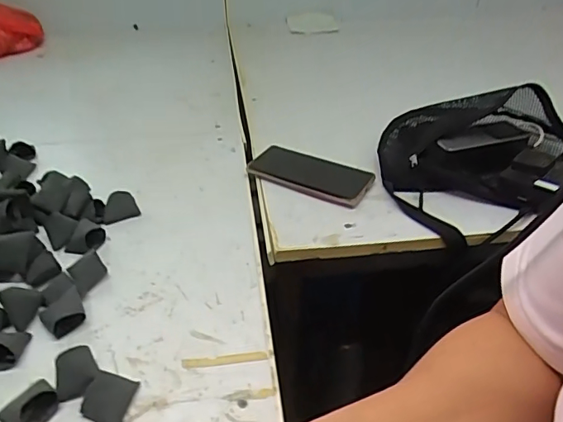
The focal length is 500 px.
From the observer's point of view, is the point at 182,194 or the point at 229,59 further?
the point at 229,59

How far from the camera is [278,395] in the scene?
0.42 meters

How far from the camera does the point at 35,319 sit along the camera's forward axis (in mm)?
475

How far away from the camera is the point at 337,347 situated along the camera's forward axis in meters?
0.85

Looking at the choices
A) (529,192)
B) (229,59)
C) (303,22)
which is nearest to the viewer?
(529,192)

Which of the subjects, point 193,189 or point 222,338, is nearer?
point 222,338

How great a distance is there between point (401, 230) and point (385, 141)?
17.1 centimetres

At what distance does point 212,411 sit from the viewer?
16.09 inches

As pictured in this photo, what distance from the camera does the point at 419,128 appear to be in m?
0.71

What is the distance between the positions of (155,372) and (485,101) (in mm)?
563

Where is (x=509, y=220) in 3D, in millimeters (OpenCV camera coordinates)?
(276, 11, 608)

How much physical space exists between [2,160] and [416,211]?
55.7 cm

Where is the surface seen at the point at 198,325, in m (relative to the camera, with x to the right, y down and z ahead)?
(-0.080, 0.110, 0.478)

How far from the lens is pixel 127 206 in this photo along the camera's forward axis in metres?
0.61

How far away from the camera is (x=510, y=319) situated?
332 mm

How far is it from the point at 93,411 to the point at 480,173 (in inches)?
20.30

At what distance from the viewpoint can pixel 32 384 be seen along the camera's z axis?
42.1cm

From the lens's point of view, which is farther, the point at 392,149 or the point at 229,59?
the point at 229,59

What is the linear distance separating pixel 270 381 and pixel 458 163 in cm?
37.9

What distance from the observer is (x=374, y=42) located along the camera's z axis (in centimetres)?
124.8

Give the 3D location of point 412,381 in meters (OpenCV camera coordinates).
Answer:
(0.077, 0.100, 0.294)

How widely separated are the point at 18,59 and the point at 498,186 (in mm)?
921

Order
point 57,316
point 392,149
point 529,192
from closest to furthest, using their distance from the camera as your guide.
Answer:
point 57,316, point 529,192, point 392,149
